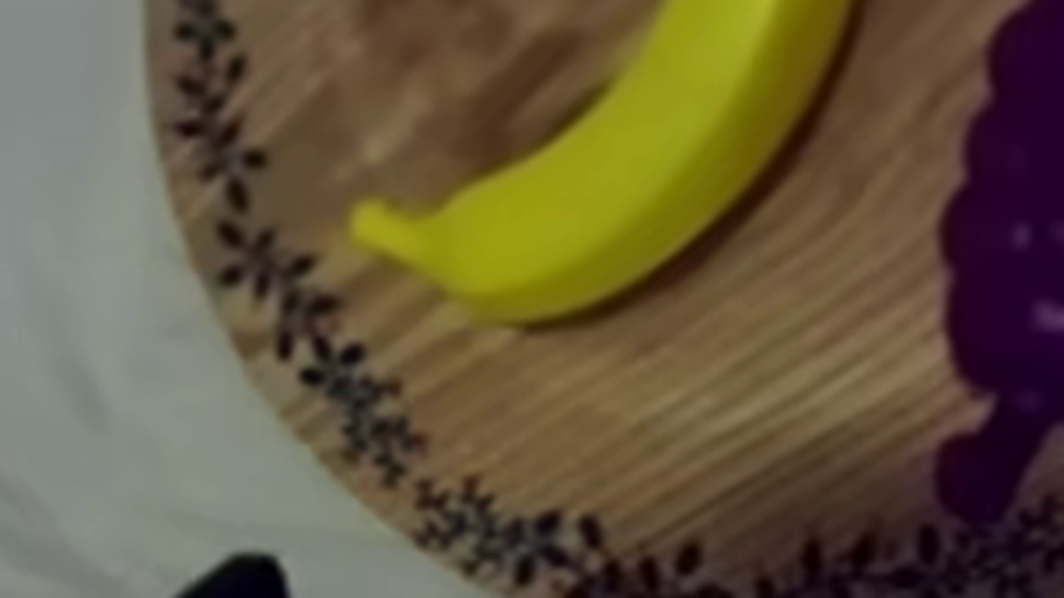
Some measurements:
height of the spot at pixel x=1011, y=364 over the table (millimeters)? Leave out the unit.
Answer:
59
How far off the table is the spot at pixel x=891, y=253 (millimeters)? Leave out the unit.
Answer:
0
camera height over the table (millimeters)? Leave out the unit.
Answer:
286
